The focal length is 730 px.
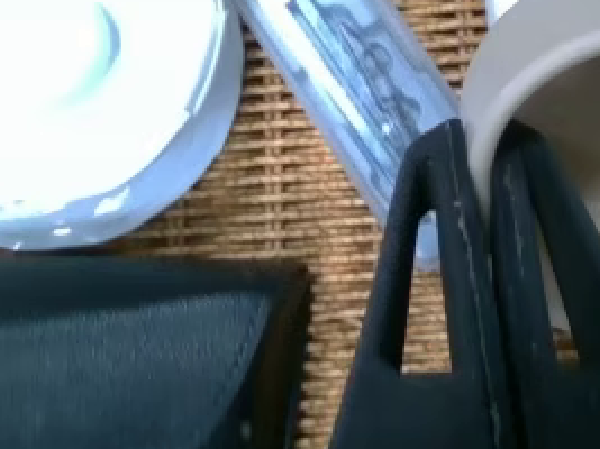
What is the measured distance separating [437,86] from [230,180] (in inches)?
2.52

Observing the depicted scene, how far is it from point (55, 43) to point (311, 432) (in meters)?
0.122

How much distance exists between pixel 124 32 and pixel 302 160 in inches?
2.27

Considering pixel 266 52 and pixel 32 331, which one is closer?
pixel 32 331

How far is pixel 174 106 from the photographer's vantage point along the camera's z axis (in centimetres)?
17.7

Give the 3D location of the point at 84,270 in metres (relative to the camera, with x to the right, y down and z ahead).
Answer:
(-0.050, 0.011, 0.184)

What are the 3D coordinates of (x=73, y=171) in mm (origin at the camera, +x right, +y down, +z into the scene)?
(-52, -13, 179)

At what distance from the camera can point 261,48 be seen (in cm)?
20.7

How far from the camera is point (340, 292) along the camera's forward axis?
0.675 feet

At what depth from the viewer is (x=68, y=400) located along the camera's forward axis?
0.579 feet

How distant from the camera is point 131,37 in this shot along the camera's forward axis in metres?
0.192

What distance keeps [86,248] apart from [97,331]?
0.039 m

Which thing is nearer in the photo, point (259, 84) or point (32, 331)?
point (32, 331)

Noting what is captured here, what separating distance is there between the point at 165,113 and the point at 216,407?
6.9cm

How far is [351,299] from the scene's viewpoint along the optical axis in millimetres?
206

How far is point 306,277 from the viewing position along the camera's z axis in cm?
19.9

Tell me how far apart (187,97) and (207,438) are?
0.079 meters

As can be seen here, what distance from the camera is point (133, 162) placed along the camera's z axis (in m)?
0.176

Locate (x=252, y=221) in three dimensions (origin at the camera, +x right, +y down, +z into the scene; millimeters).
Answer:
(-12, -1, 210)

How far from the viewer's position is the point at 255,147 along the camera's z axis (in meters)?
0.209
